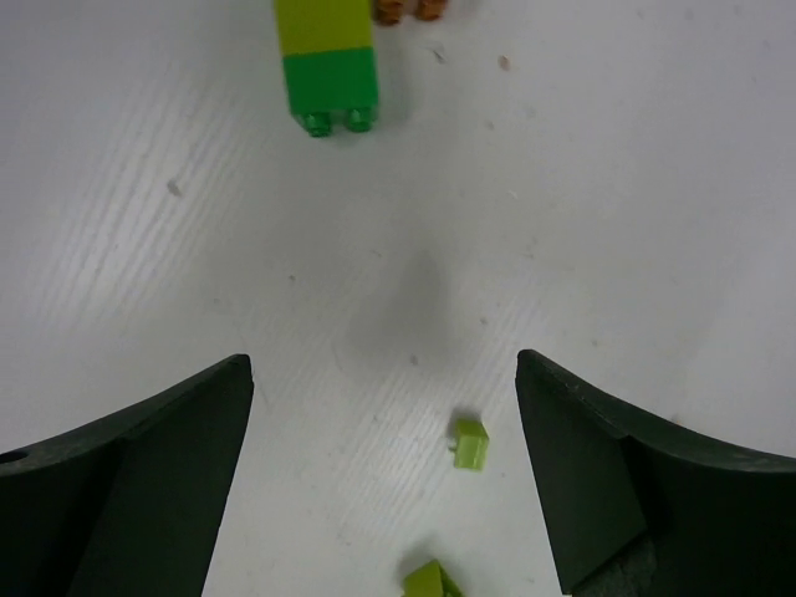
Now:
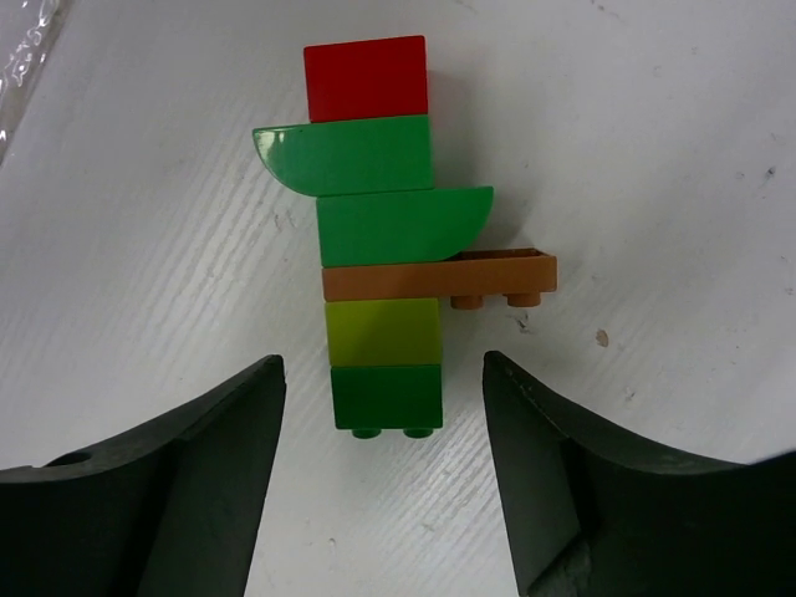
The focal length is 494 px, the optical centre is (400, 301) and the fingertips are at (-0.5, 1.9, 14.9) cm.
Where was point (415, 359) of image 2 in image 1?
[351, 44]
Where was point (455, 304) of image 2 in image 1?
[381, 17]
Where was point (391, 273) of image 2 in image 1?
out of view
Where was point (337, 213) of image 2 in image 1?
out of view
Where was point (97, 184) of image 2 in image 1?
out of view
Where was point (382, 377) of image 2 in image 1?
[327, 62]
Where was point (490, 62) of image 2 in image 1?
out of view
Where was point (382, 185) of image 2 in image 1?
out of view
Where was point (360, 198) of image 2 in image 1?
out of view
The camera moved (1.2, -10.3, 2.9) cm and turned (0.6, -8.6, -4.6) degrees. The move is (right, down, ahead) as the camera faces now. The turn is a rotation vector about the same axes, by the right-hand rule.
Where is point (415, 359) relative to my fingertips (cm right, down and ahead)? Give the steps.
In image 1: (351, 44)
Lens distortion: small
With the camera's turn undone = (351, 44) rotated by (-0.6, 8.6, 4.6) degrees = (446, 51)
Disparity in y = 51 − 359 = -308 px
Pixels from centre = 51 − 301 = -250 px
Depth = (focal length × move down − pixels from centre × move ahead) ÷ disparity = (494 × (-10.3) − (-250) × 2.9) ÷ (-308) = (-5088.2 − (-725)) ÷ (-308) = -4363.2 ÷ (-308) = 14.2 cm
Right of the camera = (x − centre x) × depth ÷ focal length = (415 − 400) × 14.2 ÷ 494 = 0.4 cm
Down from the camera = (y − centre y) × depth ÷ focal length = (359 − 301) × 14.2 ÷ 494 = 1.7 cm
From the fingertips = (right, down, depth) − fingertips = (0.4, 1.7, 14.2) − (-0.5, 1.9, 14.9) = (0.9, -0.2, -0.7) cm
Between the fingers? yes
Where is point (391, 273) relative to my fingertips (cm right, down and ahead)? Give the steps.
In image 1: out of view, so can't triangulate
Depth by eye ≈ 13.5 cm
Right of the camera = (x − centre x) × depth ÷ focal length = (391 − 400) × 13.5 ÷ 494 = -0.2 cm
Down from the camera = (y − centre y) × depth ÷ focal length = (273 − 301) × 13.5 ÷ 494 = -0.8 cm
From the fingertips = (right, down, depth) − fingertips = (-0.2, -0.8, 13.5) − (-0.5, 1.9, 14.9) = (0.3, -2.7, -1.4) cm
Between the fingers? no
